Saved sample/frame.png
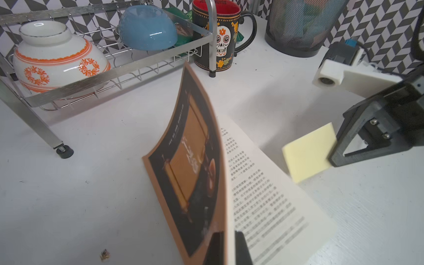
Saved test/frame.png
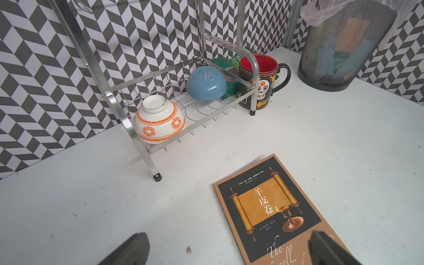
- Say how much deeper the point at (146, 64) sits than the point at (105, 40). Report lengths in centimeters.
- 8.7 cm.
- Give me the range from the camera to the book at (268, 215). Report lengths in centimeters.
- 30.5 cm.
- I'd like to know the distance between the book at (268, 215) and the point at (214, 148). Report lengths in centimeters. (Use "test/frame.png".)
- 17.6 cm.
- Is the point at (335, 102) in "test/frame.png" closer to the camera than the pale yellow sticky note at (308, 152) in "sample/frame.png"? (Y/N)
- N.
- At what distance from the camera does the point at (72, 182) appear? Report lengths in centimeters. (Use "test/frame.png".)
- 37.0 cm.
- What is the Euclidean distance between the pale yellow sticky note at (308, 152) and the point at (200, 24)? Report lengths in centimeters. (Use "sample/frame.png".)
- 30.4 cm.
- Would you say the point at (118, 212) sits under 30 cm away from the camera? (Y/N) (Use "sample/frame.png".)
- Y.
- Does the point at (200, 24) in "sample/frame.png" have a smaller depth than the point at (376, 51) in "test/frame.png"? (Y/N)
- Y.
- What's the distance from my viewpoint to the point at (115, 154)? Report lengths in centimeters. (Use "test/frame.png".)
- 41.1 cm.
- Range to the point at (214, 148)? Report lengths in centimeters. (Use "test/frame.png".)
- 40.8 cm.
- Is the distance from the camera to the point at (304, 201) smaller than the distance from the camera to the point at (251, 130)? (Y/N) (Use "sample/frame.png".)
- Y.
